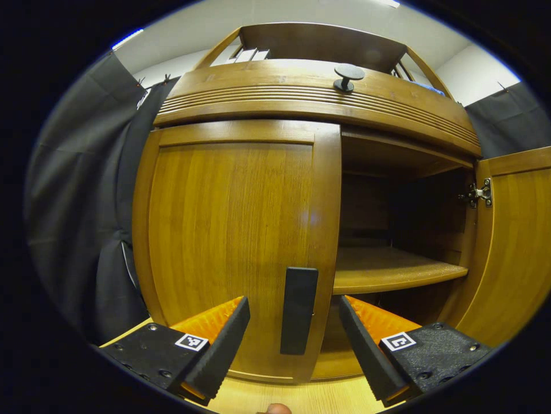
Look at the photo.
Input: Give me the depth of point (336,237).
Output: Close to 0.189 meters.
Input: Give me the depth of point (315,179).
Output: Close to 0.194 meters.
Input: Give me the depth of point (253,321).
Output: Close to 0.194 meters.
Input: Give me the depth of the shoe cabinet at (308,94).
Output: Close to 0.197 meters.
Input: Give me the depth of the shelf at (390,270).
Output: Close to 0.251 meters.
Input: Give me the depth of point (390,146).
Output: Close to 0.211 meters.
